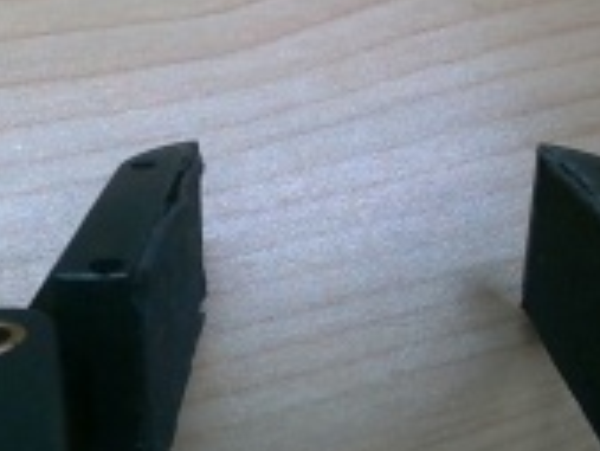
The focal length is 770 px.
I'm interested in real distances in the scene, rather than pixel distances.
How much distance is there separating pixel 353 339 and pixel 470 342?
16mm

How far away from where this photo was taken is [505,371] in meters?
0.108

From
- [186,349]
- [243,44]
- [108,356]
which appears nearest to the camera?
[108,356]

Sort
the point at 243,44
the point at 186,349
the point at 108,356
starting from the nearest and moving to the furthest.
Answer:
the point at 108,356 < the point at 186,349 < the point at 243,44

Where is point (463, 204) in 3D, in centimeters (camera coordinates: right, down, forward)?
(2.5, -0.3, 11.8)

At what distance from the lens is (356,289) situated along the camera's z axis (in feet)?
0.365

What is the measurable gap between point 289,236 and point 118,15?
49 mm

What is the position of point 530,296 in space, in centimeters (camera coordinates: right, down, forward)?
(3.3, 1.0, 11.1)

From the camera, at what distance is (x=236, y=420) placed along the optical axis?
0.339 ft

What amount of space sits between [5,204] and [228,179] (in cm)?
3.3

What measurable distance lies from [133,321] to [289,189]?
0.051m

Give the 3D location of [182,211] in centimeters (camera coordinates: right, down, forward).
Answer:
(-1.3, -0.2, 8.3)

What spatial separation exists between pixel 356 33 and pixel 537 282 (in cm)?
5.2

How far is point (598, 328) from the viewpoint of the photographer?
8.0cm

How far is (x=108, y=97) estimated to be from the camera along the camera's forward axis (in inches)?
4.76

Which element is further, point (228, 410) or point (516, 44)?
point (516, 44)

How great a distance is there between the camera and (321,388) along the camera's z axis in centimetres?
10.6

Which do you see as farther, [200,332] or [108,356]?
[200,332]

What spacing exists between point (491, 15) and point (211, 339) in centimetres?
7.4

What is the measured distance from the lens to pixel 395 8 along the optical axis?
0.132 meters

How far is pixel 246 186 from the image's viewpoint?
0.382 ft

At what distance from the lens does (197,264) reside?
103 millimetres

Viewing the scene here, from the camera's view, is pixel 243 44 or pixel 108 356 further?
pixel 243 44
